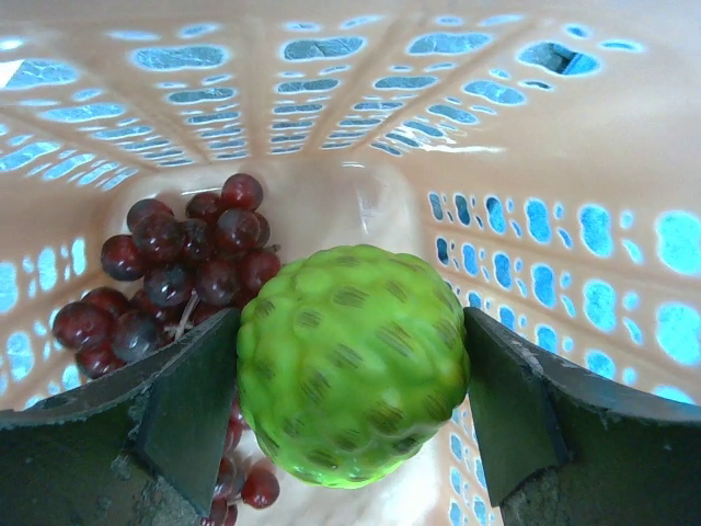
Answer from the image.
Quick one: depth of the yellow-green bumpy ball at pixel (347, 384) (centimeters)? Tell me briefly.
About 10.2 centimetres from the camera.

For the pink basket at pixel (548, 133) and the surface at (23, 137), how much farther from the camera is the first (centimeters)? Tell me briefly.
Around 2.0 centimetres deeper.

How far is the yellow-green bumpy ball at pixel (347, 384) away from the pink basket at pixel (548, 133) (centimeters)? Tell me briefly.
About 8.2 centimetres.

